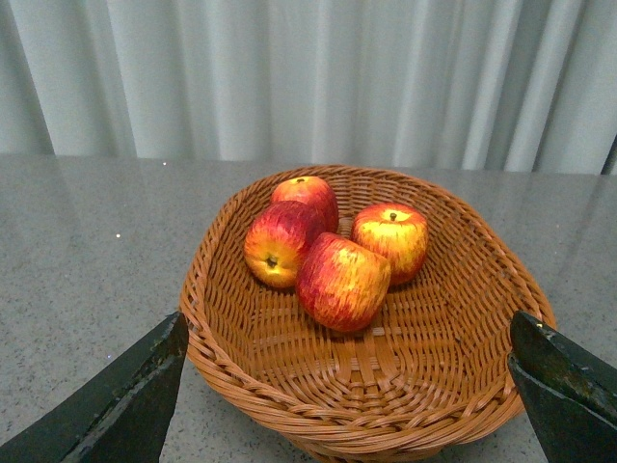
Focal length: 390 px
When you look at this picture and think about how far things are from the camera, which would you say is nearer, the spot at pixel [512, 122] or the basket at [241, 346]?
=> The basket at [241, 346].
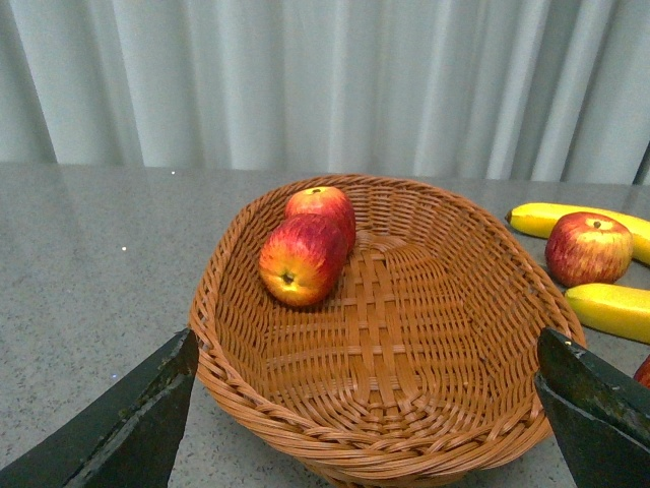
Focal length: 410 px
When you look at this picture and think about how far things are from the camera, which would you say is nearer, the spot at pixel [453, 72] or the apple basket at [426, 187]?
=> The apple basket at [426, 187].
